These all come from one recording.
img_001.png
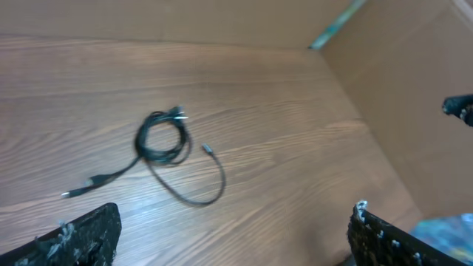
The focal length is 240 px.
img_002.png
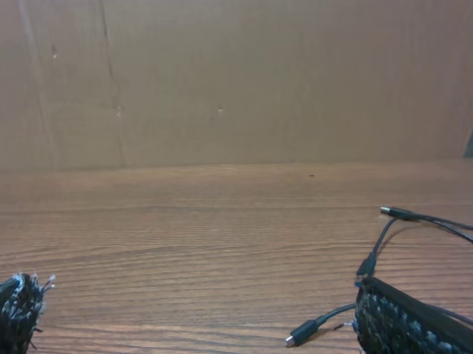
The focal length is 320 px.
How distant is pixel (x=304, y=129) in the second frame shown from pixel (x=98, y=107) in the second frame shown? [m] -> 0.396 meters
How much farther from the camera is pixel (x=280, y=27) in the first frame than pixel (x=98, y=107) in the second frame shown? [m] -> 0.300 meters
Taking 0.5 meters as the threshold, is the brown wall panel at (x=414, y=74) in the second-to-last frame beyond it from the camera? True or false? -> true
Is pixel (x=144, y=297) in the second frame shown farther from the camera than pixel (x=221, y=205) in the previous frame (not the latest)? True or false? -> false
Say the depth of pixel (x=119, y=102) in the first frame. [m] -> 0.562 meters
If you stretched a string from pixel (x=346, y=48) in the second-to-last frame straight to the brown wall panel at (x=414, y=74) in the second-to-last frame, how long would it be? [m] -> 0.289 meters
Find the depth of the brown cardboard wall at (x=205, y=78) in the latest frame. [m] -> 0.574 meters
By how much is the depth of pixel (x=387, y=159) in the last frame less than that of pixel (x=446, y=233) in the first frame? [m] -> 0.178 meters
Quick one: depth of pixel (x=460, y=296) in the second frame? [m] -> 0.347 meters
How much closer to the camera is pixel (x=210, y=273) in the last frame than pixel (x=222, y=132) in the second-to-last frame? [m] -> 0.288 meters
